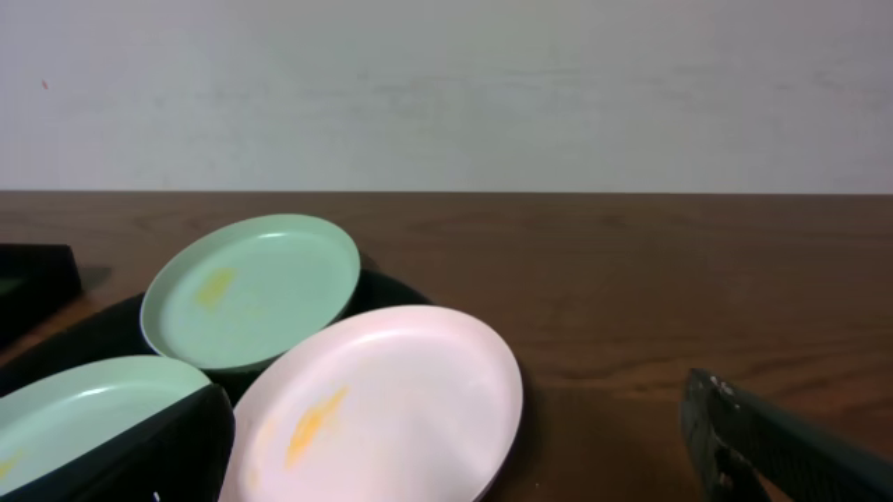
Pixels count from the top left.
Operator: Check the distance from my fingertips to the back mint plate at column 253, row 292. Use millimetres. Roughly is fine.
Robot: 349
Operator: Operator check: the white plate at column 378, row 406 left or right of TCP?
Robot: left
Operator: how far in front of the tool tip is the white plate at column 378, row 406, along the approach
Use millimetres. Roughly is fine.
Robot: 149
